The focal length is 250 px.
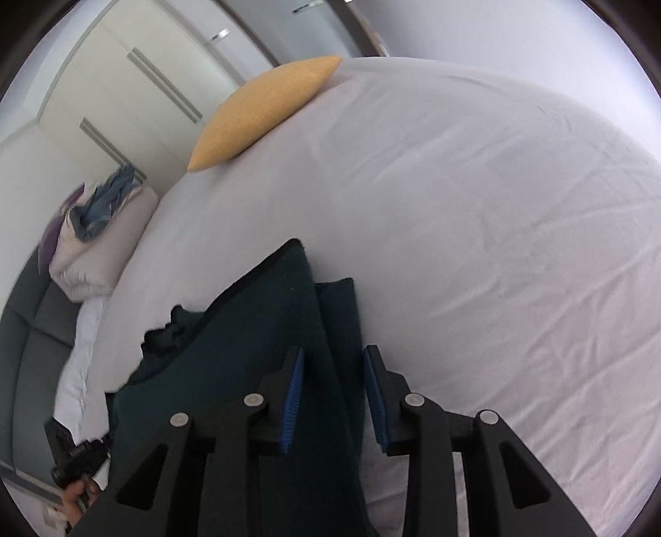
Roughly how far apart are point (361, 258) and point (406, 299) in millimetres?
50

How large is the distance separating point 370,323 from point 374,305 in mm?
11

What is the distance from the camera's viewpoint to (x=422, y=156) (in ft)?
0.66

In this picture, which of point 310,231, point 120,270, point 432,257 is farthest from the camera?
point 120,270

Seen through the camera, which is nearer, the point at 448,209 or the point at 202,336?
the point at 448,209

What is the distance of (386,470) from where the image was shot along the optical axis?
3.78 inches

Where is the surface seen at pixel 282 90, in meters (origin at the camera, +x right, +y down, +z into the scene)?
(-0.114, -0.467, 0.472)

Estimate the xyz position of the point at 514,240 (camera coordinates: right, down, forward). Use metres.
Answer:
(0.109, -0.026, 0.120)

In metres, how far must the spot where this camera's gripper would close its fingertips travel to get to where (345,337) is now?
0.01

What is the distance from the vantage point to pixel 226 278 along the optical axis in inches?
10.83

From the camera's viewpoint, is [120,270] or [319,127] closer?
[319,127]

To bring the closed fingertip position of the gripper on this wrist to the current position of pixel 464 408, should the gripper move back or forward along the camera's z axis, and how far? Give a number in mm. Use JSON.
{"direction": "back", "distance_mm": 33}

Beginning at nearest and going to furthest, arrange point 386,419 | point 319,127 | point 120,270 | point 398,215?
1. point 386,419
2. point 398,215
3. point 319,127
4. point 120,270

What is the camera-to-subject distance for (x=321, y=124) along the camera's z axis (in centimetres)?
38.6

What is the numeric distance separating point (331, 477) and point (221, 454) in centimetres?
7.7

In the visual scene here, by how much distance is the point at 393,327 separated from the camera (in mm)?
139

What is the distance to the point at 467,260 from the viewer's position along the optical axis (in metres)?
0.13

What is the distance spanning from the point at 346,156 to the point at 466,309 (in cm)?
22.9

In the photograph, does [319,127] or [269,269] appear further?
[319,127]

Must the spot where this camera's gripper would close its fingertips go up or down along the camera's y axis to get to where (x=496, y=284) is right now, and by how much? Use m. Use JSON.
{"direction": "up", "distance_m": 0.037}

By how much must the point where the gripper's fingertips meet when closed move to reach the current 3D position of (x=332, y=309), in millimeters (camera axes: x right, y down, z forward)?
(0, -22, 24)

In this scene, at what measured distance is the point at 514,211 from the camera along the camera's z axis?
128 mm

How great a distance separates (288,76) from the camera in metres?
0.47

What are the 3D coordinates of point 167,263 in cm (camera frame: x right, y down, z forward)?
(-34.2, -4.4, 45.3)

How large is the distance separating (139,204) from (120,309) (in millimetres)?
748

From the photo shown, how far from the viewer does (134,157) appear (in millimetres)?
1535

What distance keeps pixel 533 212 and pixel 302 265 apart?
165mm
